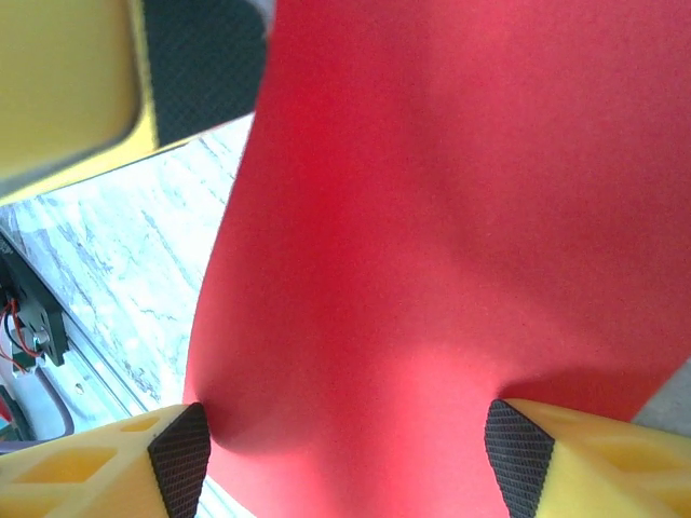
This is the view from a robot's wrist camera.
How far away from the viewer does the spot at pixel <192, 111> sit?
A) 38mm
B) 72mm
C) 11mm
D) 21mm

B)

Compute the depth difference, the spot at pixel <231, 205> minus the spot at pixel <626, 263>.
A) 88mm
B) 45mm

B)

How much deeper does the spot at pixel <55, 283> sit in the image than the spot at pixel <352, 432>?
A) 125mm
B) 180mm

B)

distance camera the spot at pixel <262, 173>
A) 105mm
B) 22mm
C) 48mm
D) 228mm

A)

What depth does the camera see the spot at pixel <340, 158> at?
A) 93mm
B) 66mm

A)

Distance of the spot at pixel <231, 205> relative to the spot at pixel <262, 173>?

15mm

